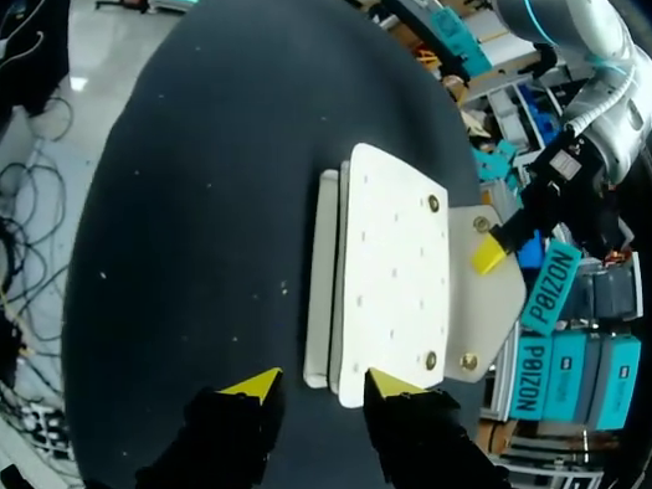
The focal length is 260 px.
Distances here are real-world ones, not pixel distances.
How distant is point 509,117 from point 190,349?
12.023 feet

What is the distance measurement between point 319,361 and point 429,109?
1.763 ft

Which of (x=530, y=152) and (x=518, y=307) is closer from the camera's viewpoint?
(x=518, y=307)

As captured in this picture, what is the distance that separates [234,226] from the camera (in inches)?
7.42

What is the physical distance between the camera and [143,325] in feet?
0.439

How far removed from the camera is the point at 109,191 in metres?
0.133

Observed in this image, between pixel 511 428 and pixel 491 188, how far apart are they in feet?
3.371

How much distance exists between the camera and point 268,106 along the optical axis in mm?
228

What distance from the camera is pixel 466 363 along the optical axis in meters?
0.217

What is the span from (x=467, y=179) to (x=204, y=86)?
56.5cm

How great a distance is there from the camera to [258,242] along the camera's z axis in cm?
19.9

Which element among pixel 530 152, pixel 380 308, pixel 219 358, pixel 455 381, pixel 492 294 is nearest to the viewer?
pixel 219 358

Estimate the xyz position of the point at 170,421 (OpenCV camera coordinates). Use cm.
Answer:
(-10.7, 11.7, 12.6)

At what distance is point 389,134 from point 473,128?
8.702 ft

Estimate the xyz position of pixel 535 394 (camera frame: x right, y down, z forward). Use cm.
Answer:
(83.5, 55.5, 66.1)

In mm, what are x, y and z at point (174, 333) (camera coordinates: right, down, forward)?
(-100, 56, 146)

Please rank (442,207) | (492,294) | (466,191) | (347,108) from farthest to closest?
(466,191) > (347,108) > (442,207) > (492,294)

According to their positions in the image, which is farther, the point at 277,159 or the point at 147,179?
the point at 277,159

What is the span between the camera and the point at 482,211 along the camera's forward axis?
250 mm

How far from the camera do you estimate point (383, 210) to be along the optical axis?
20.4 centimetres

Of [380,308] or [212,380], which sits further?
[380,308]

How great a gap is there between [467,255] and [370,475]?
0.283m

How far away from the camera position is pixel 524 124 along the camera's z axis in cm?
237.8
